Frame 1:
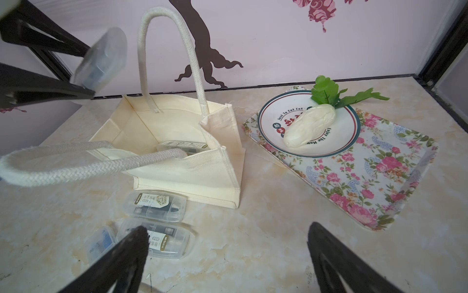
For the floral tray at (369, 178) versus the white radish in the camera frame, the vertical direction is down.
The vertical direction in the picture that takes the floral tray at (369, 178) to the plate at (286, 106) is up.
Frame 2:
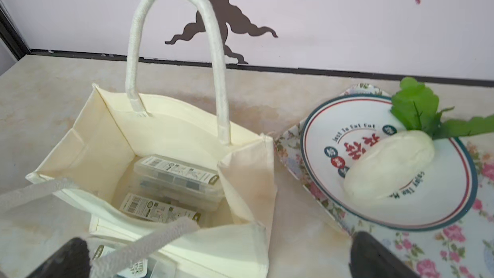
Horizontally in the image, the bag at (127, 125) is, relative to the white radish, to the left.
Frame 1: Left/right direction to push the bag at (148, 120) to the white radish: right.
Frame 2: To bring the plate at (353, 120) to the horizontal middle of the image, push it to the left.
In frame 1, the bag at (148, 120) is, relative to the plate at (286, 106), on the left.
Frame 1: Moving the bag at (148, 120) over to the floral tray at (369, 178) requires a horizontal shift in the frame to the right.
